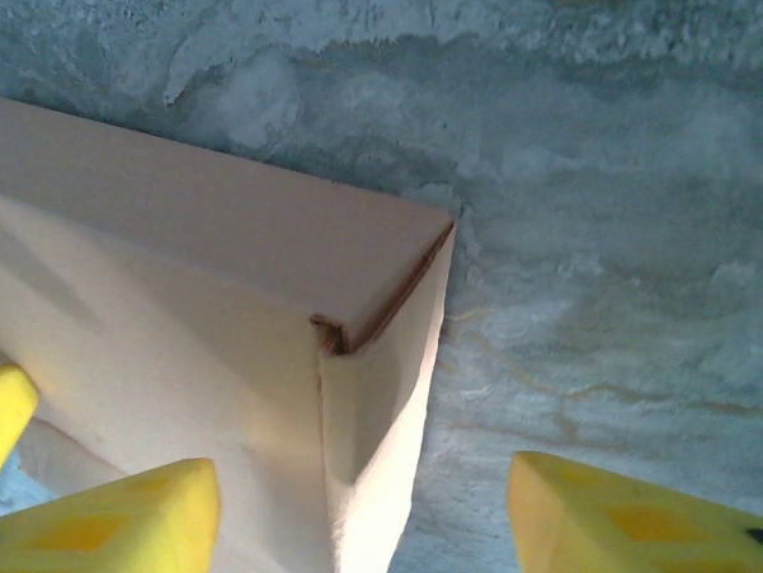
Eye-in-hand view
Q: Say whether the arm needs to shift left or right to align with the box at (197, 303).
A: My answer: left.
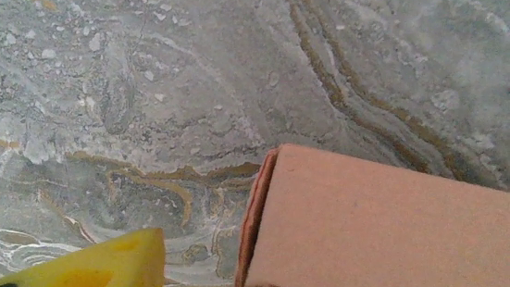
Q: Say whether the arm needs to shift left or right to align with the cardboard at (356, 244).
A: My answer: right.
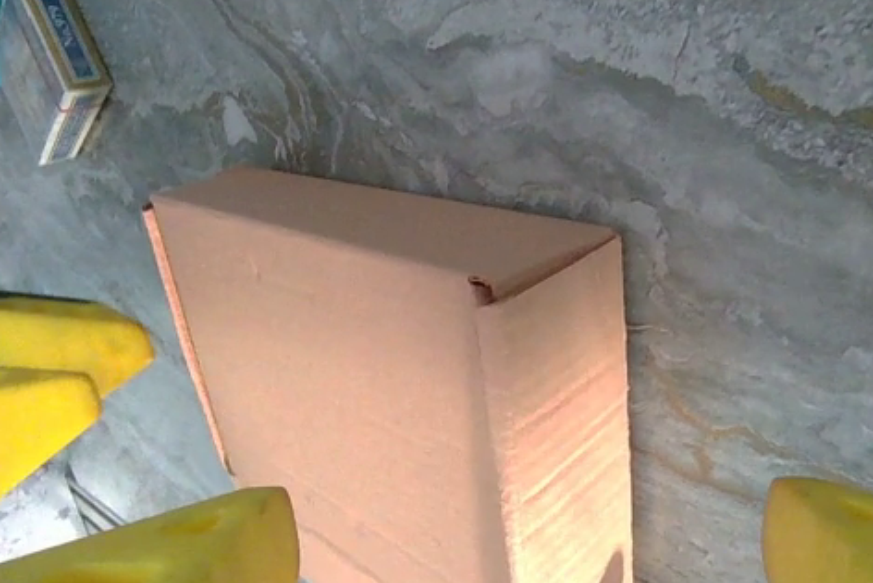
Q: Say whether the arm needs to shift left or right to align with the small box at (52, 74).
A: My answer: left.
